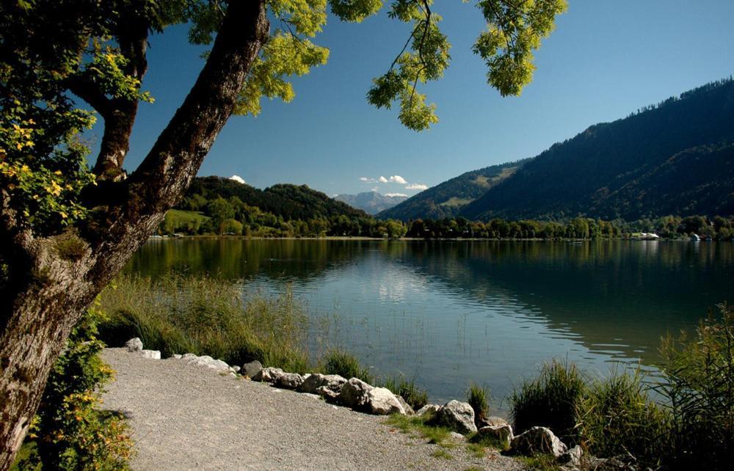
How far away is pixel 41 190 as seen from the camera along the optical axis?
3.31 metres

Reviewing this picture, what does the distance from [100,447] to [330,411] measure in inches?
176

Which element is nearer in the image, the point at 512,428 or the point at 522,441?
the point at 522,441

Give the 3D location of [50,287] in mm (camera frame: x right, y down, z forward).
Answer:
(-2235, 370, 2939)

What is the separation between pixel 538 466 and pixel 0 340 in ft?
21.6

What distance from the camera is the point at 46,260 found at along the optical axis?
2965 mm

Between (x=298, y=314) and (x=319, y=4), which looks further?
(x=298, y=314)

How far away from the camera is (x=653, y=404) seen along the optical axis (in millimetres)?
6660

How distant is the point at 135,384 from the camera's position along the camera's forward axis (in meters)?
8.88

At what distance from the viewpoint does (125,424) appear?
4891 mm

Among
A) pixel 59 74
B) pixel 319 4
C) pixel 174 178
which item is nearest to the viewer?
pixel 174 178

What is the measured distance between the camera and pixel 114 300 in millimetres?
14984

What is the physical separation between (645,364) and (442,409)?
11.0 meters

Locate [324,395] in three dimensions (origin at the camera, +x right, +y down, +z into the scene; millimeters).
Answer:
(-946, 3534, 9180)

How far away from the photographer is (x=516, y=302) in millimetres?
28516

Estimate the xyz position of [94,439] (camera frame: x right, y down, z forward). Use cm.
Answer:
(-295, 220, 451)

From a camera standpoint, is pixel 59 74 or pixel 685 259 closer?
pixel 59 74

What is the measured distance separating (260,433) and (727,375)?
21.6 feet

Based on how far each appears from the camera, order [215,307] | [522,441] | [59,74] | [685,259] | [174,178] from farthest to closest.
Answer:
[685,259] > [215,307] > [522,441] > [59,74] > [174,178]

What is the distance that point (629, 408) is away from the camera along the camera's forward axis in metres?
6.54

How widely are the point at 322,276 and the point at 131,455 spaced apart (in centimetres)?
3619

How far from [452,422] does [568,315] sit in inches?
778

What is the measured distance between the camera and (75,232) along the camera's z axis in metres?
3.23
